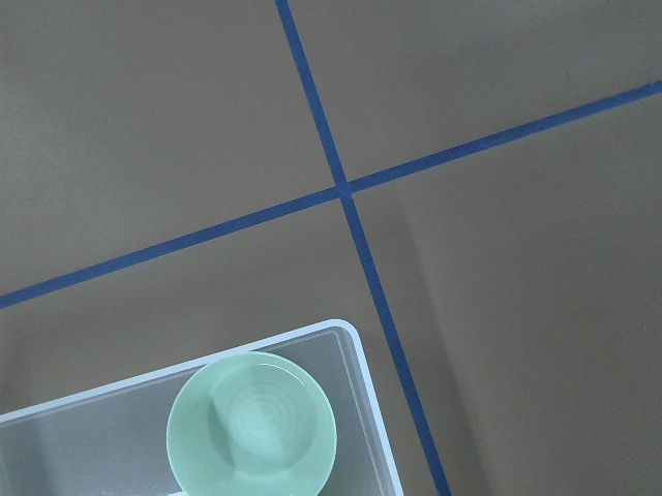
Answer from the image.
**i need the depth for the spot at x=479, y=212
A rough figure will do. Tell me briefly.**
About 39 centimeters.

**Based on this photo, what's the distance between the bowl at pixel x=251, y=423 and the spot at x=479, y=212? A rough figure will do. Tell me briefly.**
My estimate is 25 centimeters.

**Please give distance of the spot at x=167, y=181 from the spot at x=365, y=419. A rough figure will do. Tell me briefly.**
It comes to 25 centimeters.

